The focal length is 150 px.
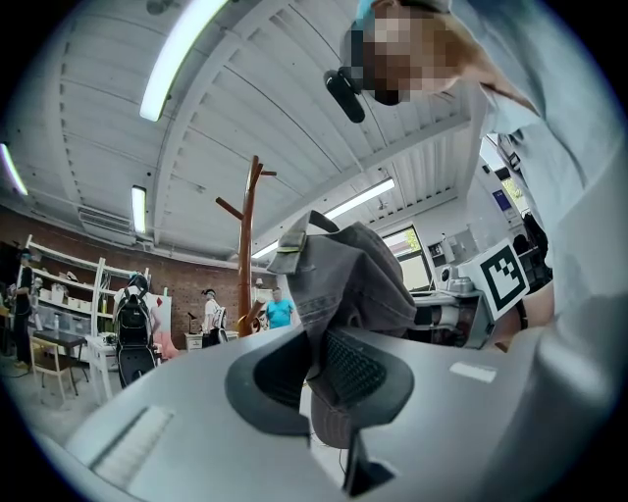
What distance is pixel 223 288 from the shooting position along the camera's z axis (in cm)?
355.4

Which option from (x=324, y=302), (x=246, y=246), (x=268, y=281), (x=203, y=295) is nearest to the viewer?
(x=324, y=302)

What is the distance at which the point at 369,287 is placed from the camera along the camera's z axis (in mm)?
111

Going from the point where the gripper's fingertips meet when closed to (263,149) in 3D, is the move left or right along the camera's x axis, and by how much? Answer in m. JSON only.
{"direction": "left", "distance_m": 0.602}

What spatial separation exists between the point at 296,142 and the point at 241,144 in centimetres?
62.3

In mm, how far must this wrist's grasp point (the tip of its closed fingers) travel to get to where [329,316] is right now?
19

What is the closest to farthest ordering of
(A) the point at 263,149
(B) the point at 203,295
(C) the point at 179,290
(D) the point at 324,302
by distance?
(D) the point at 324,302 < (A) the point at 263,149 < (C) the point at 179,290 < (B) the point at 203,295

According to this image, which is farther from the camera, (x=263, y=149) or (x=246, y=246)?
(x=263, y=149)

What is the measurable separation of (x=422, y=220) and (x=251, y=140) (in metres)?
3.418

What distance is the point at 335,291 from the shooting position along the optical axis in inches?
3.82

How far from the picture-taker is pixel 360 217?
3.188m

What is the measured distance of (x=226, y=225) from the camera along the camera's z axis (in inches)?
105.91

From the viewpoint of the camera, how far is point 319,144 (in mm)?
1534

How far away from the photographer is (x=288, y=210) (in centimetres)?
249.0

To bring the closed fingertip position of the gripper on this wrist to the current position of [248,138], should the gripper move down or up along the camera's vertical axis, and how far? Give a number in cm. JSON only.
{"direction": "up", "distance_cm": 127.8}

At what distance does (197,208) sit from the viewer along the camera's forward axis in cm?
206.4

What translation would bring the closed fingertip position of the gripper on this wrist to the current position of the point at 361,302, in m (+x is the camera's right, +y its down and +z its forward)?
(0.029, -0.013, 0.000)

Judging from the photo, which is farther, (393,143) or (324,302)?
(393,143)

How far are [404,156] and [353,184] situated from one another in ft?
2.921

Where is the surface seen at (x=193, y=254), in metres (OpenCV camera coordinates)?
(-3.023, 0.092, 3.110)

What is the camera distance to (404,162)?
6.061 feet

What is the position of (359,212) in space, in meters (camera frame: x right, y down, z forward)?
(0.951, -0.817, 3.007)

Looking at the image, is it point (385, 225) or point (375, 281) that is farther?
point (385, 225)

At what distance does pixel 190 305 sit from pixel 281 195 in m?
3.249

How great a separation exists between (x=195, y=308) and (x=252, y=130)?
12.375ft

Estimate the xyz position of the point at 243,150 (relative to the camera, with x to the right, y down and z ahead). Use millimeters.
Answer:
(-817, -1162, 1425)

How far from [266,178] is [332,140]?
100.1 cm
